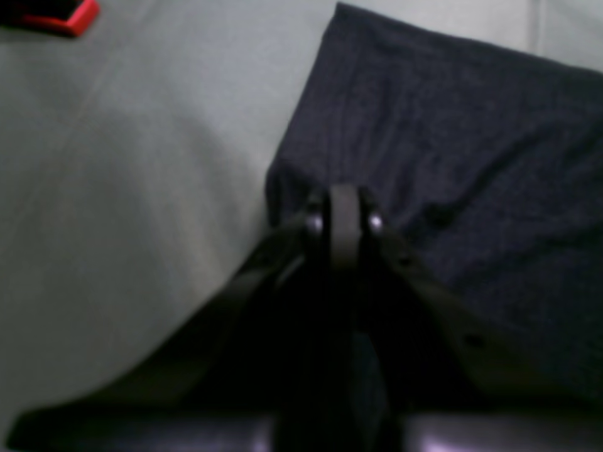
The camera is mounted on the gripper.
The distance from the camera to the spot at 174,69 is 0.213 metres.
Measured in 3D, the distance from the spot at 406,207 to the spot at 227,154 is 0.098 metres.
The estimated distance from the spot at 7,83 to the spot at 174,69 is 0.098 metres.
Between the spot at 7,83 and the spot at 406,207, the one lying at greater depth is the spot at 7,83.
Looking through the camera, the spot at 507,73 is about 0.194 metres away.
The spot at 277,73 lies at a distance from the spot at 235,96 of about 0.030 metres.
The range from the camera to the spot at 277,73 is 0.206 metres.
The distance between the lens and the spot at 227,154 is 0.187 metres.
